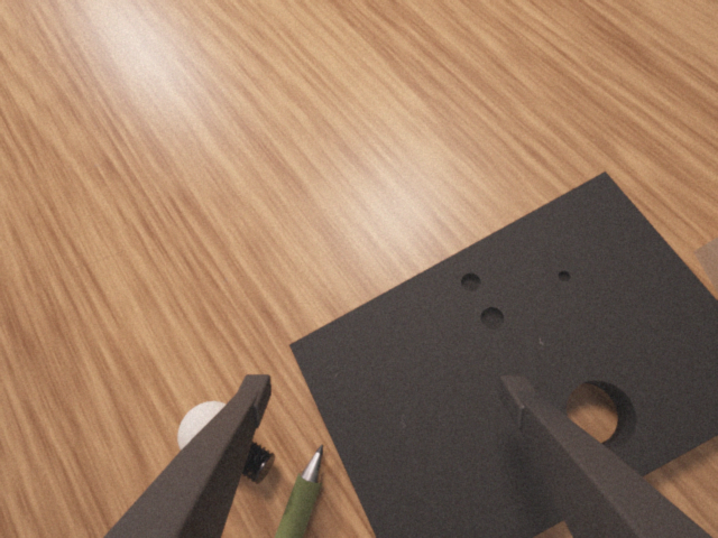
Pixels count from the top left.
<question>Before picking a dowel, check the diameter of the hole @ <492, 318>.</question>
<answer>0.4in</answer>
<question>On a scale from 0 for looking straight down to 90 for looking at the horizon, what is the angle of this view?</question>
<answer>20 deg</answer>
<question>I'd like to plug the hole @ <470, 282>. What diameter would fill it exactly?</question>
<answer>0.3in</answer>
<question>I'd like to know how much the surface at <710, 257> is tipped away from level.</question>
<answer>90 deg</answer>
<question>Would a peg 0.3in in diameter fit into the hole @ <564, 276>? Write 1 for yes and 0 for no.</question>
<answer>0</answer>
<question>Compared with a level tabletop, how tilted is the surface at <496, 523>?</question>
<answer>0 deg</answer>
